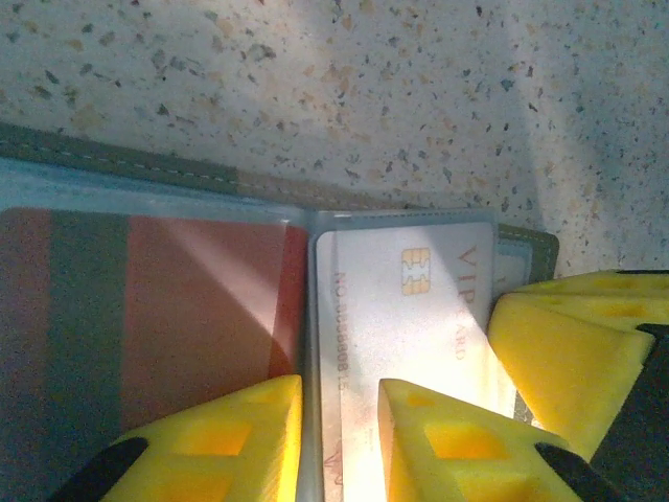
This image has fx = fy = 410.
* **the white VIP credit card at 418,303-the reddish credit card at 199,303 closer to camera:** the reddish credit card
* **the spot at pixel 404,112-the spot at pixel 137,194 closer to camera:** the spot at pixel 137,194
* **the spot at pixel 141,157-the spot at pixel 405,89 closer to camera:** the spot at pixel 141,157
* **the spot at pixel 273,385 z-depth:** 3.3 in
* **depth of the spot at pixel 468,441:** 2.8 in
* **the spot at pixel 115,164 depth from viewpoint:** 3.1 in
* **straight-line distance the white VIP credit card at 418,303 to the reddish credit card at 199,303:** 2.1 in
